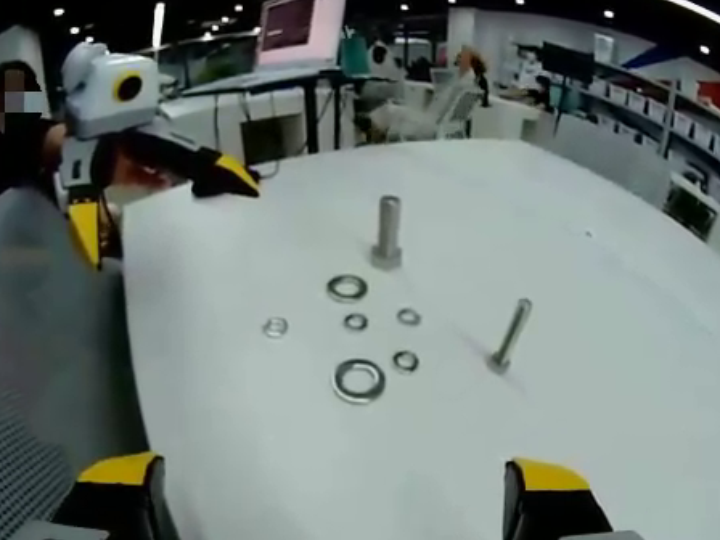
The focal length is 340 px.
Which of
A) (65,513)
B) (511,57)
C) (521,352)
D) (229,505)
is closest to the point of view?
(65,513)

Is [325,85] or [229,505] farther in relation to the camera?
[325,85]

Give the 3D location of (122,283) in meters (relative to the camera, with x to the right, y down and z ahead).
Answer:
(-0.260, 0.007, 0.312)

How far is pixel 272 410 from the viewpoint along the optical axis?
0.194 meters

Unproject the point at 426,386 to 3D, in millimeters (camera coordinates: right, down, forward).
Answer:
(46, 76, 215)

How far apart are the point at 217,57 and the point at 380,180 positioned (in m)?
4.631

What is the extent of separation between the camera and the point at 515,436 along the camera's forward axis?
183mm

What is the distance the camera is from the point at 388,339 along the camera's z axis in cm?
24.9

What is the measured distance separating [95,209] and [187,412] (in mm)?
154

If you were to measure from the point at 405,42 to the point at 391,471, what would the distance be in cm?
427.9

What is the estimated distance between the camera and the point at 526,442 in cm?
17.8

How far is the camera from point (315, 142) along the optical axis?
1016 millimetres

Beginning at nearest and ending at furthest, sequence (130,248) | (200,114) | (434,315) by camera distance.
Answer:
(434,315), (130,248), (200,114)

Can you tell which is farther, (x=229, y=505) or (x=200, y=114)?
(x=200, y=114)

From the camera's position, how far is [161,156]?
248 millimetres

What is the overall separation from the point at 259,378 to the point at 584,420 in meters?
0.236

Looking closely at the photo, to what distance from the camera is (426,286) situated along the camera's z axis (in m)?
0.307

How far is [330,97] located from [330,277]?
2.171 m

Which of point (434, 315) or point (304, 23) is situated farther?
point (304, 23)

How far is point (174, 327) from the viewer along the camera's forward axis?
24.9cm

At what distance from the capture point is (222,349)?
23.2cm

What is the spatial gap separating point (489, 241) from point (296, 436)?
1.026ft

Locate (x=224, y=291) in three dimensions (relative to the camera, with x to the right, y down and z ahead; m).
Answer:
(-0.121, 0.018, 0.289)
